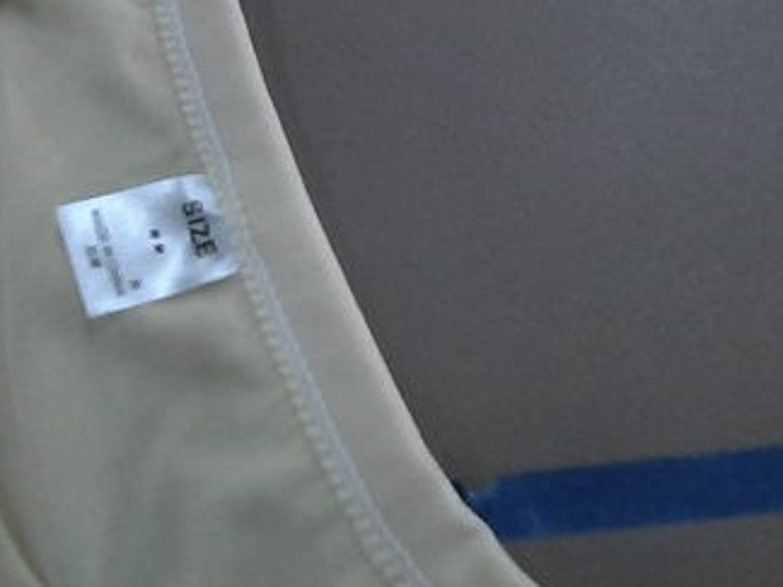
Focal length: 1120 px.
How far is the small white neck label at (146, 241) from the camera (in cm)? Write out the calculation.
Physical size: about 2.6 cm
Opposite edges: (71, 263), (220, 221)
Size in the image = sqrt((220 - 71)^2 + (263 - 221)^2) = 155 px
Depth = focal length * physical size / size in the image = 1120 * 2.6 / 155 = 18.8 cm
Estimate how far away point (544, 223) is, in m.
0.194
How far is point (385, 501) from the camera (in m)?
0.168
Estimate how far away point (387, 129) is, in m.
0.203
